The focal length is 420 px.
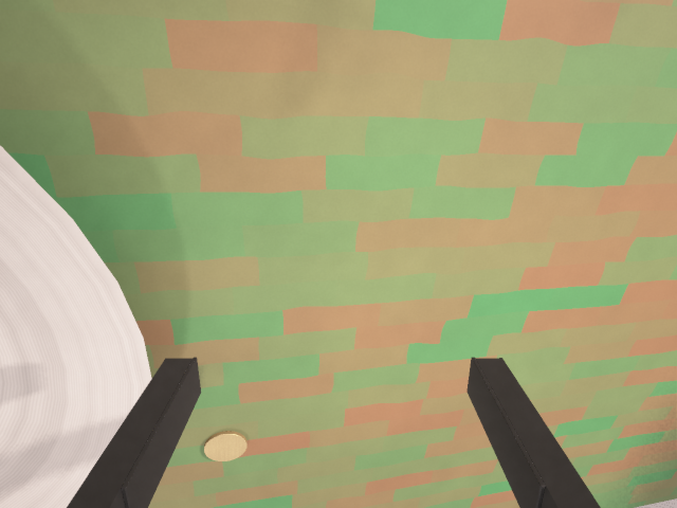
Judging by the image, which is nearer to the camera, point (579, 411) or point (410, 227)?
point (410, 227)

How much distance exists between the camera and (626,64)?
0.512 ft

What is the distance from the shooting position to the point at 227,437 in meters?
0.21

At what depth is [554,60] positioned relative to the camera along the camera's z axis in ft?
0.49

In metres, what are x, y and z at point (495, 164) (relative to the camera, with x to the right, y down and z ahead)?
(0.062, -0.035, 0.165)

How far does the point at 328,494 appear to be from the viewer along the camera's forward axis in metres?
0.25

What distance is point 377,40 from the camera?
0.13 meters

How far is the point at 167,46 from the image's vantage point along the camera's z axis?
12.3 cm

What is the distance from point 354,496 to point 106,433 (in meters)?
0.16

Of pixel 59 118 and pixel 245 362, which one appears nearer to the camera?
pixel 59 118

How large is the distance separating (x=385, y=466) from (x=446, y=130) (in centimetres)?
19.6

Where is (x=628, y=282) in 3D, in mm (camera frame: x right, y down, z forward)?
(148, 14, 215)

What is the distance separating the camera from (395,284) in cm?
18.4

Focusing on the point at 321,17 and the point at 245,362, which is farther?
the point at 245,362

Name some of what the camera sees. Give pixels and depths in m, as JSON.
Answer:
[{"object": "coin", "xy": [225, 446], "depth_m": 0.209}]

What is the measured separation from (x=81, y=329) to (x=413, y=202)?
12.8 centimetres

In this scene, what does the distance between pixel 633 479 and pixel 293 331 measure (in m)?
0.32

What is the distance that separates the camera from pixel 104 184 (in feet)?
0.45
